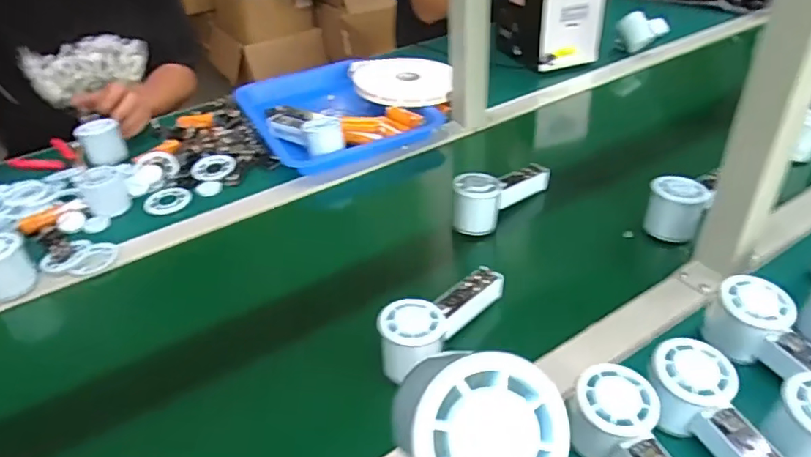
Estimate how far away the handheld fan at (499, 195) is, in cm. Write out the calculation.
Edges: (453, 199), (548, 186)
Actual size ≈ 12.0 cm
Apparent size = √((548 - 453)² + (199 - 186)²) = 96 px
Focal length ≈ 560 px
Depth = focal length · actual size / apparent size = 560 · 12.0 / 96 = 70.0 cm
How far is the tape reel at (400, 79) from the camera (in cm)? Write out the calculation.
Edges: (351, 81), (452, 81)
Actual size ≈ 17.5 cm
Apparent size = 452 - 351 = 101 px
Depth = focal length · actual size / apparent size = 560 · 17.5 / 101 = 97.0 cm
